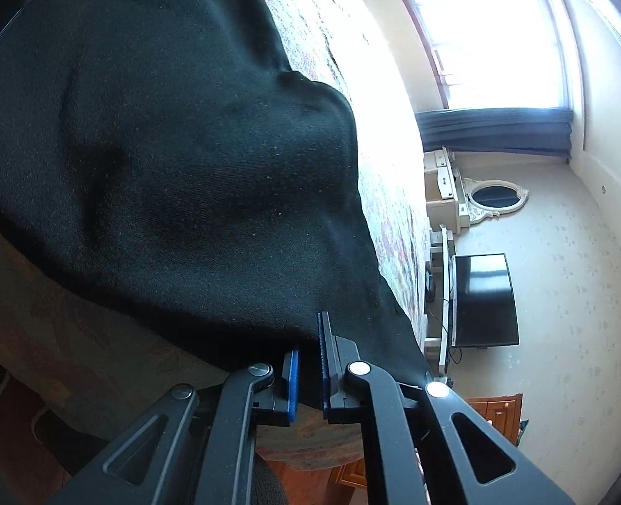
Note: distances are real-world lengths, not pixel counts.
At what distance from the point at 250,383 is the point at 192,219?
0.056 metres

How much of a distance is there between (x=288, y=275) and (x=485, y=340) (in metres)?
1.905

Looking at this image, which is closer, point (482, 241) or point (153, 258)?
point (153, 258)

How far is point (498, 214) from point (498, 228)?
0.211 m

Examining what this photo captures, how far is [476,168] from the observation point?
9.407 feet

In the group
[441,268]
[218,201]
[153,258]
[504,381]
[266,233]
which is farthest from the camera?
[441,268]

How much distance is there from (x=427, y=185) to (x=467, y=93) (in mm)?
1608

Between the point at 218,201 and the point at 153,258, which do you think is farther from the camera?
the point at 218,201

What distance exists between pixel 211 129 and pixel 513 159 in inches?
157.64

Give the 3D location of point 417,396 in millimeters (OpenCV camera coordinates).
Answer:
(35, 47, 67)

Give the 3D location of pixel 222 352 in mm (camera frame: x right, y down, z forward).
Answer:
(-34, 39, 88)

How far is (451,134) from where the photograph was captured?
267.0 centimetres

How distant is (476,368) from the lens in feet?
5.061

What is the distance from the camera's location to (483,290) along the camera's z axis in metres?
1.686

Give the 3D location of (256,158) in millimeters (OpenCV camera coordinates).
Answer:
(-22, -39, 99)

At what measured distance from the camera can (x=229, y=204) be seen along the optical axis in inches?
3.52

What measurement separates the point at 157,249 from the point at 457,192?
3.186m

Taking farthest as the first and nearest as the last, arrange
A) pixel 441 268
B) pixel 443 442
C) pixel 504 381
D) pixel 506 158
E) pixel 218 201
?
pixel 506 158, pixel 441 268, pixel 504 381, pixel 218 201, pixel 443 442

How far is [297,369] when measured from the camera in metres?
0.085

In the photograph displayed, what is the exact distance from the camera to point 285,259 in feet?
0.381

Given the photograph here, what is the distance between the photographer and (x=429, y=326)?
1.718m

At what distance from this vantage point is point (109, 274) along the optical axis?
0.167ft
